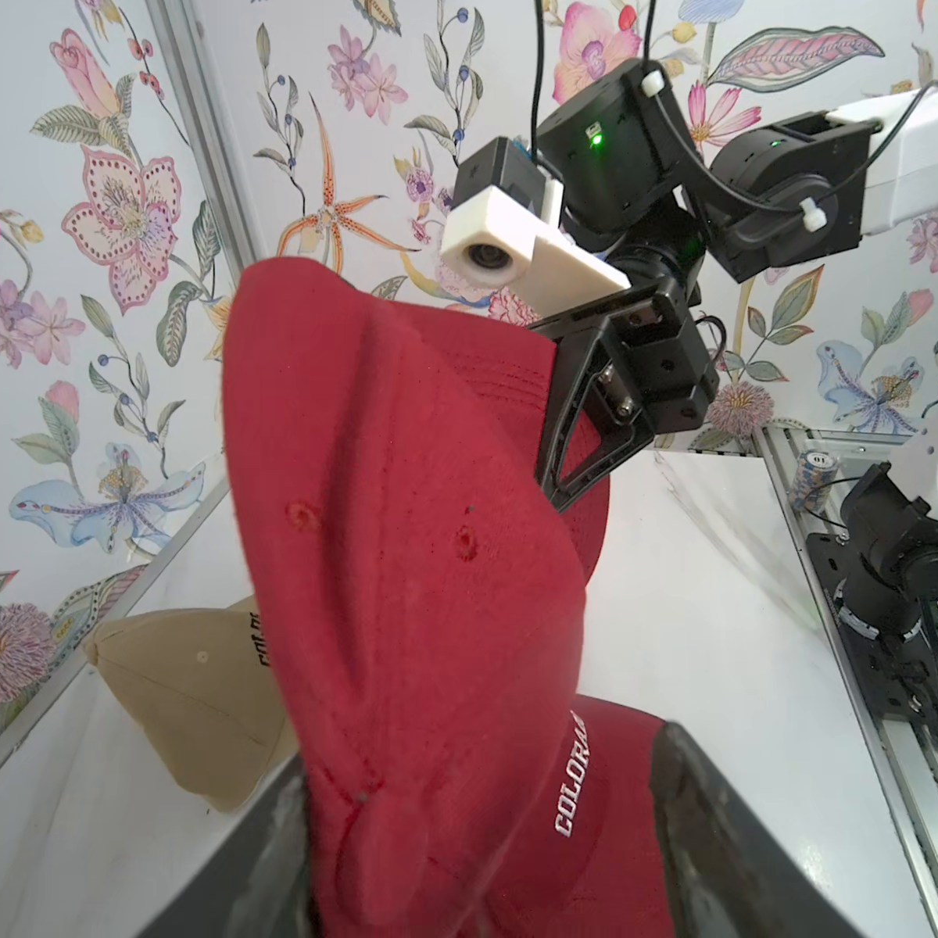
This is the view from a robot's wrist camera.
Q: How far is the tan cap near (184, 662) beyond where the jaws currently end, along the gripper axis?
(A) 1.94 metres (B) 0.46 metres (C) 0.22 metres (D) 0.94 metres
A: (C) 0.22 metres
Q: How far is the red cap near (408, 545) from the end of the gripper fingers?
(A) 0.04 metres (B) 0.07 metres
A: (A) 0.04 metres
Q: How much left-right adjustment before the fingers are lined up with the tan cap near (184, 662)?
(A) left 0.24 metres (B) right 0.24 metres
A: (A) left 0.24 metres
